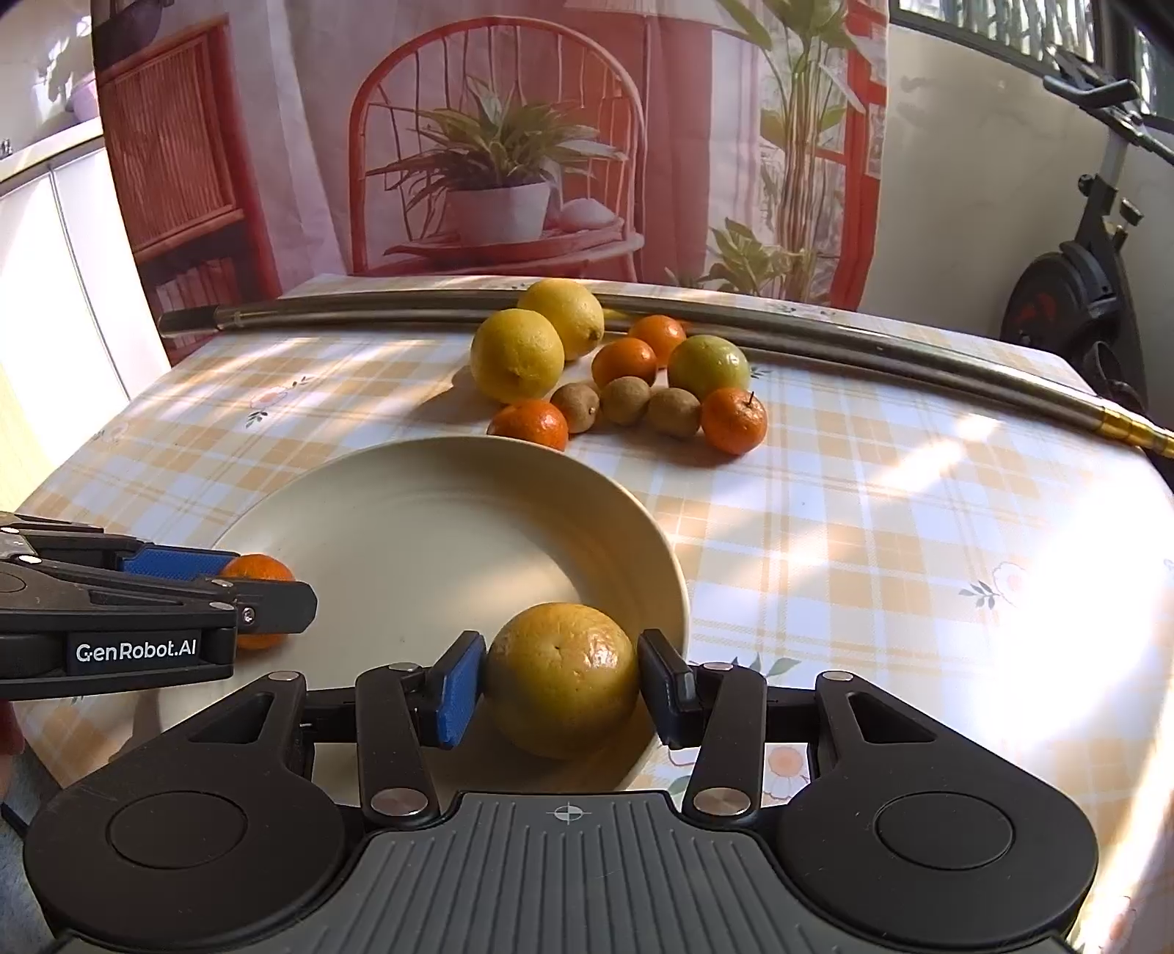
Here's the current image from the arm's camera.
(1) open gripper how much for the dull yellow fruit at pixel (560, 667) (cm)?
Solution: About 3.7 cm across.
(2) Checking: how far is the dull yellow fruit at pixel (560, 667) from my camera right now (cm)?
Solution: Close to 12.2 cm.
